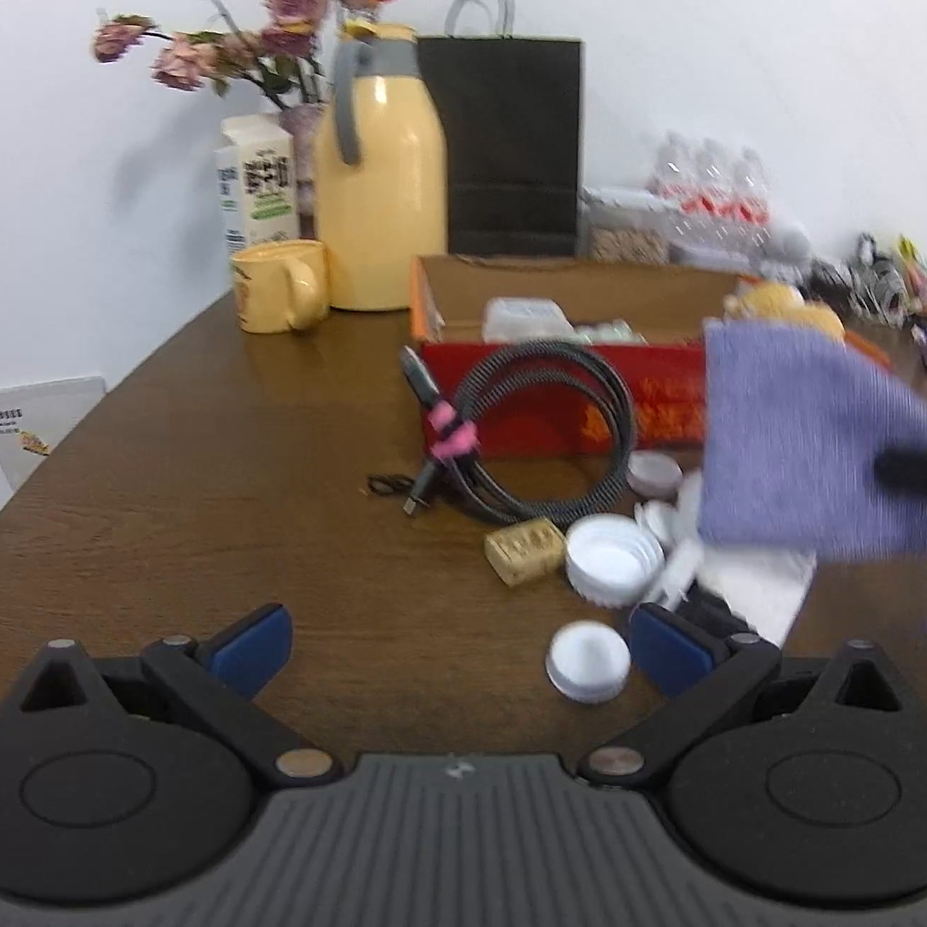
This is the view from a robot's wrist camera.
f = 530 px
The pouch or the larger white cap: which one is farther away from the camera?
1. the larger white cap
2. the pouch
1. the larger white cap

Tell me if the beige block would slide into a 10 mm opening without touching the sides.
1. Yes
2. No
2. No

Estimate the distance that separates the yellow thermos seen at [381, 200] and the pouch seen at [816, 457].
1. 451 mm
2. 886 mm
1. 451 mm

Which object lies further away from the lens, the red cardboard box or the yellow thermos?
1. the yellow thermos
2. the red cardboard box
1. the yellow thermos

